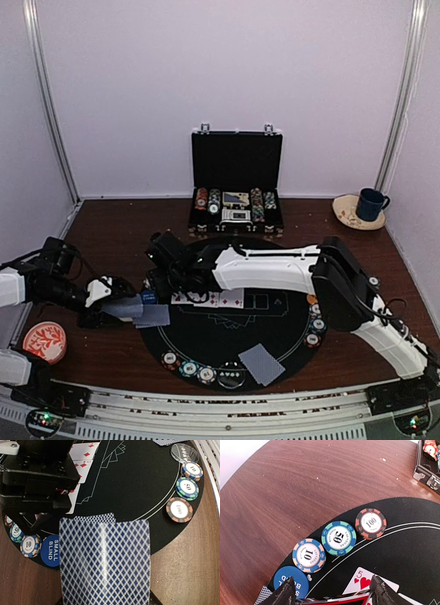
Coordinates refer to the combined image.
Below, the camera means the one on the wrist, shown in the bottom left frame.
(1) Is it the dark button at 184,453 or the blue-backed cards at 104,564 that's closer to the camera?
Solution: blue-backed cards
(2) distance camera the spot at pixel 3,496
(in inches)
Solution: 3.0
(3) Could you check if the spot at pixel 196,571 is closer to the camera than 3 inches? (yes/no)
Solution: no
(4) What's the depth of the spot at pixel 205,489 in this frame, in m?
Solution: 0.184
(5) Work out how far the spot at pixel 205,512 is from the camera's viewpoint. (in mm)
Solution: 170
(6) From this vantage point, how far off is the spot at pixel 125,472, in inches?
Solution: 8.4
